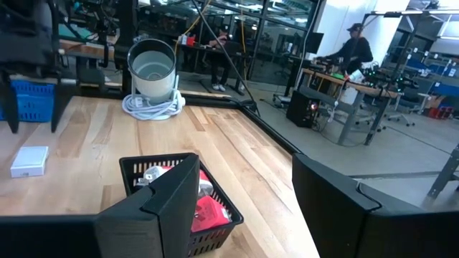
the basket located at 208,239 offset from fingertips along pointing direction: 9.9 cm
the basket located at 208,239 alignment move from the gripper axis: Left 3.3 cm, down 14.7 cm
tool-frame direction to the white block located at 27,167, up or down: Down
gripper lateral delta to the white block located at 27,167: Left 29.1 cm
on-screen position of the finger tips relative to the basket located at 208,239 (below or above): Above
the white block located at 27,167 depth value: 32.1 cm
